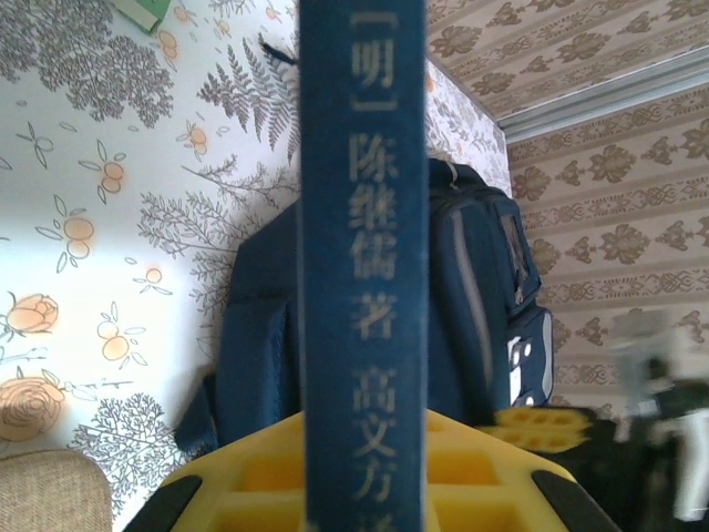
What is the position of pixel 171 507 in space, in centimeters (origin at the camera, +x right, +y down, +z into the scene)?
(-2.5, 3.1, 5.6)

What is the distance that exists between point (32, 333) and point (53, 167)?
78mm

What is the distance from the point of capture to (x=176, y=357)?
239mm

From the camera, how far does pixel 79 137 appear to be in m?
0.215

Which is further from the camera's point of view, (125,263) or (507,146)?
(507,146)

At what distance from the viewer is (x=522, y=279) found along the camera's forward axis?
0.467 metres

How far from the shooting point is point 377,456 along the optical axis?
1.92 inches

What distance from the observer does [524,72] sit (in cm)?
68.4

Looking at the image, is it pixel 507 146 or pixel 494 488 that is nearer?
pixel 494 488

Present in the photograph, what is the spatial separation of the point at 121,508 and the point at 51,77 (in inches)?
8.34

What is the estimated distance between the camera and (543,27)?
0.582m

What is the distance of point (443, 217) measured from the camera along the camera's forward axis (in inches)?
13.36

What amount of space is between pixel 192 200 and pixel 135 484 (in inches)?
6.18

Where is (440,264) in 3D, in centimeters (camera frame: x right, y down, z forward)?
(6.3, -0.2, 33.3)

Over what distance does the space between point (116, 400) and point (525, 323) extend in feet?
1.232

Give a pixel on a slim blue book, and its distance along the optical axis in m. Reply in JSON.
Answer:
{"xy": [361, 166], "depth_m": 0.047}

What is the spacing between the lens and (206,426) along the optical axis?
9.07 inches

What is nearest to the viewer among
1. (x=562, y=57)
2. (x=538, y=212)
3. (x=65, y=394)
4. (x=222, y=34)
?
(x=65, y=394)
